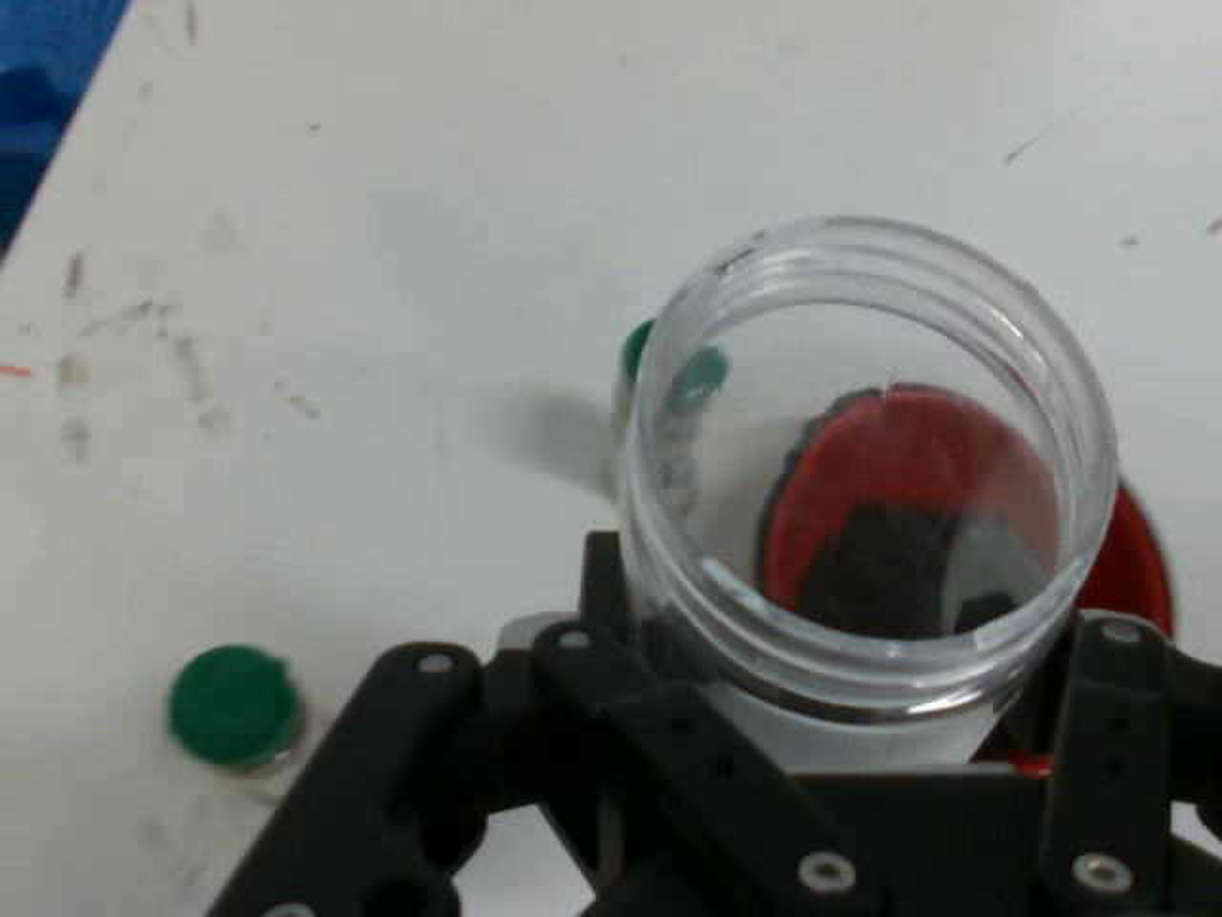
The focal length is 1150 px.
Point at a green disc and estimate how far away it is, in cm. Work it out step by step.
Pixel: (231, 703)
Edges: (173, 686), (303, 729)
Size in the image = √((303 - 173)² + (729 - 686)²) = 137 px
Physical size ≈ 4.2 cm
Depth = focal length · physical size / size in the image = 1150 · 4.2 / 137 = 35.3 cm
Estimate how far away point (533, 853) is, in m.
0.43
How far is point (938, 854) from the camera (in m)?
0.11
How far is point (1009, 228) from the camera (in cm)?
56.3
